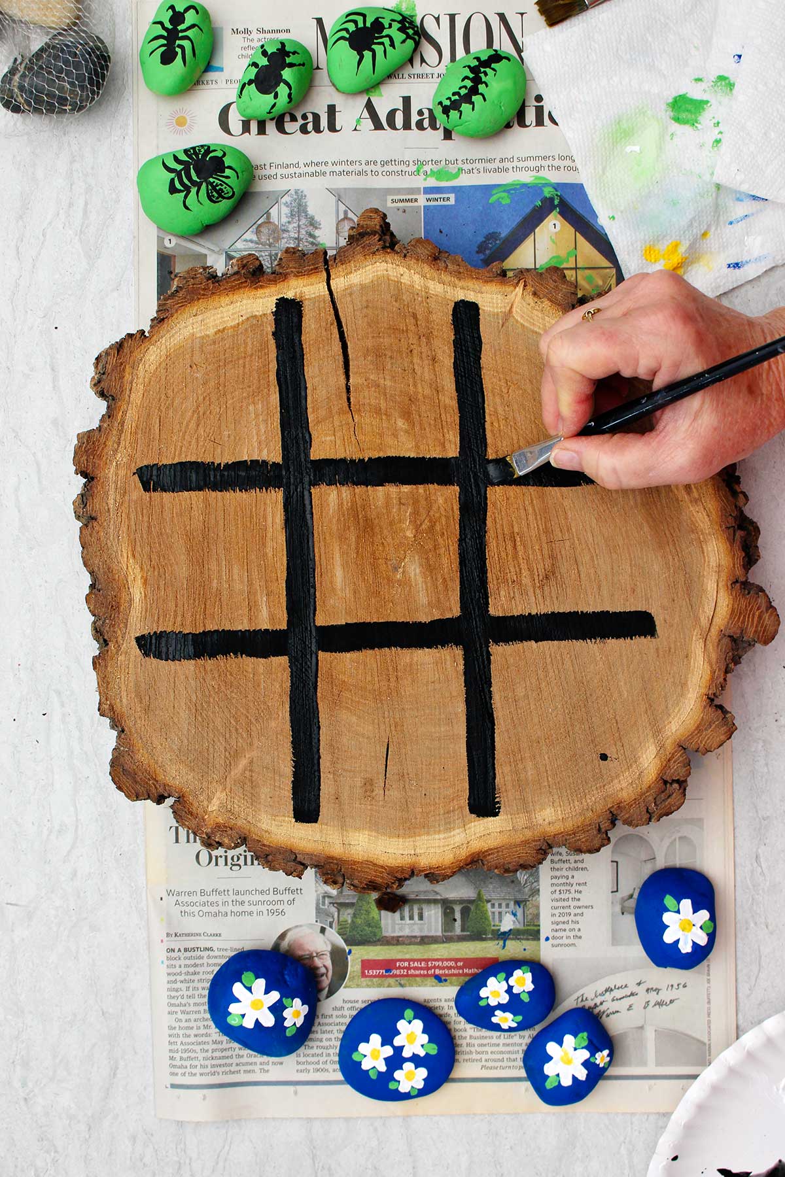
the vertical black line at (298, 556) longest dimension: 26 centimetres.
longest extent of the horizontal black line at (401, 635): 25 centimetres.
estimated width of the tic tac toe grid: 27 centimetres.
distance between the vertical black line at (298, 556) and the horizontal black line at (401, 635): 6 centimetres.
